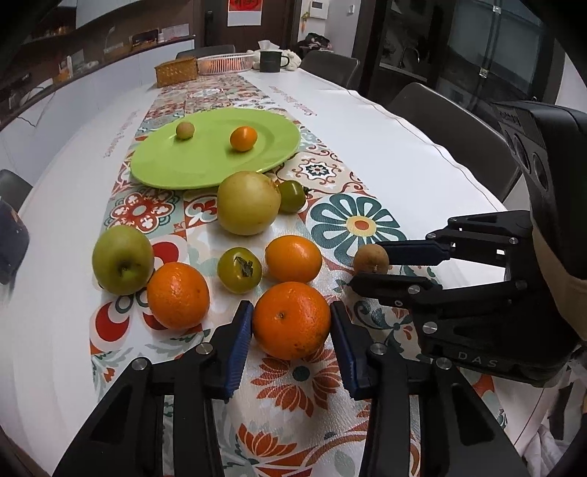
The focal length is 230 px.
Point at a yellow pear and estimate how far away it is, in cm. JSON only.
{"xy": [248, 203], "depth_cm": 14.8}
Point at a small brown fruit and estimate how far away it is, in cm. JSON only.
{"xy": [371, 259], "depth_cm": 14.0}
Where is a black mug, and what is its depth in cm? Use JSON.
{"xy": [270, 61], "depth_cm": 64.2}
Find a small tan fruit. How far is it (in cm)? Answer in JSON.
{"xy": [184, 130], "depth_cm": 25.3}
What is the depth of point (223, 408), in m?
0.103
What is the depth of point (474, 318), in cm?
7.5
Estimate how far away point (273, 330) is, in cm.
10.1
